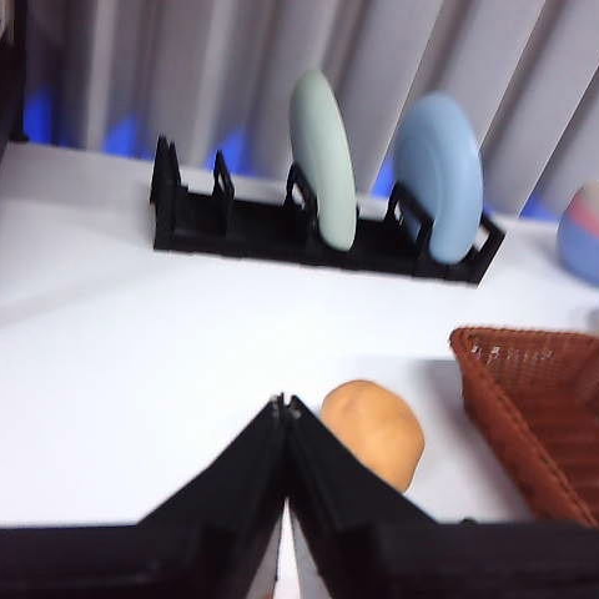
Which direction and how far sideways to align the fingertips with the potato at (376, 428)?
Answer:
5.8 centimeters right
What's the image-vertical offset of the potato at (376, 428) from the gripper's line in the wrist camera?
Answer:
13.2 centimeters down
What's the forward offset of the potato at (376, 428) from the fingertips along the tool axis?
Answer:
approx. 19.6 centimeters
